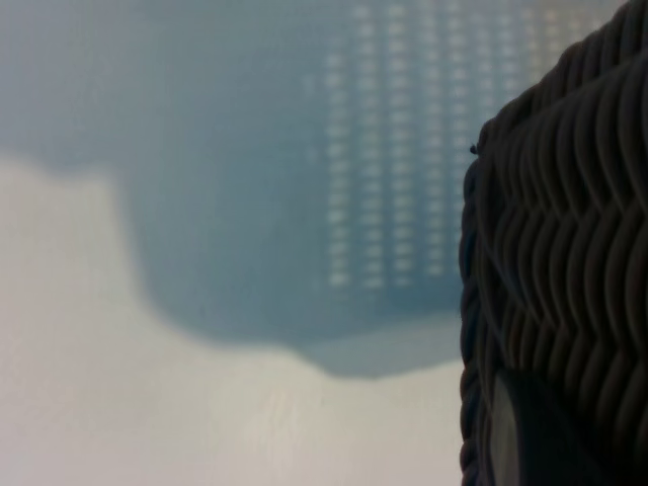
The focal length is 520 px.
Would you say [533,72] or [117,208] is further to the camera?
[533,72]

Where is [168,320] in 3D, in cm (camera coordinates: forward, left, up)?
(19.3, 6.0, -3.3)

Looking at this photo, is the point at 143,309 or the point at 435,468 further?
the point at 435,468

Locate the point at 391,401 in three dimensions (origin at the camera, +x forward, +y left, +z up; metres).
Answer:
(0.237, -0.027, -0.078)

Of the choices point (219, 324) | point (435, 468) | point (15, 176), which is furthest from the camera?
point (435, 468)

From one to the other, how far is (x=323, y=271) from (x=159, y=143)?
8.0 cm

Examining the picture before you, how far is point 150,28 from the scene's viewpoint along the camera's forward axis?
0.175m

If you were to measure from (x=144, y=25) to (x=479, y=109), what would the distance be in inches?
5.37

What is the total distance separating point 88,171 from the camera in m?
0.175

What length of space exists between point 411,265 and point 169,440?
0.120 metres

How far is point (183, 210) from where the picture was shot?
0.616 feet

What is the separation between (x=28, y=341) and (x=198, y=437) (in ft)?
0.238

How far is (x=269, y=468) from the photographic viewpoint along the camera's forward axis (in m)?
0.221

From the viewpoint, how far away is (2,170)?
16.5 cm

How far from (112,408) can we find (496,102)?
7.72 inches

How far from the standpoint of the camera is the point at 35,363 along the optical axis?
179 millimetres

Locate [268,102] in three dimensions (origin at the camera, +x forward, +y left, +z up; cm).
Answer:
(19.3, 2.3, 4.7)

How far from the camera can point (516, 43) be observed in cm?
22.6

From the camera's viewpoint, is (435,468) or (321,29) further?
(435,468)

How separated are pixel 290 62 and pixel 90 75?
6.8 centimetres

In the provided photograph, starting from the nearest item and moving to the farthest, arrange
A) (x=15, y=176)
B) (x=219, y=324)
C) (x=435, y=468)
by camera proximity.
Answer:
(x=15, y=176) → (x=219, y=324) → (x=435, y=468)

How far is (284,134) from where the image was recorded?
197mm

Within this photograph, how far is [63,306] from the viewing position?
179mm
